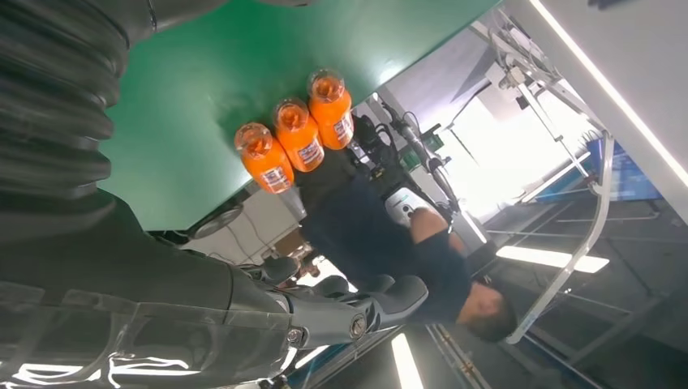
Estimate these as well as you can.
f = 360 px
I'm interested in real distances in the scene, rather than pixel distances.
Pixel (371, 151) and pixel (366, 148) sit about 0.03 m from each other.
The distance from the camera to pixel (371, 151) is 2.00 m.
Pixel (366, 148) has a depth from the camera of 2.01 m.
